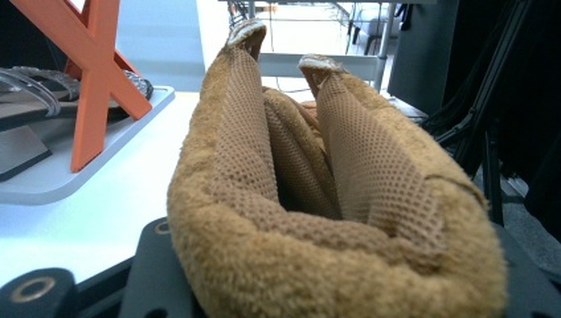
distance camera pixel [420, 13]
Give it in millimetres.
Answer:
Approx. 1467 millimetres
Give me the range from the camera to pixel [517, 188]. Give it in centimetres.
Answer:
Approx. 109.9 centimetres
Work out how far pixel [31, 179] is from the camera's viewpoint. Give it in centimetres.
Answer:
Approx. 25.2 centimetres
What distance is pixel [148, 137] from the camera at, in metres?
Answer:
Approx. 0.336 metres
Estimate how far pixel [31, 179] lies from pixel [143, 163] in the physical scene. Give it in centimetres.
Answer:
Approx. 9.1 centimetres
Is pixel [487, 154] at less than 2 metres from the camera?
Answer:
Yes
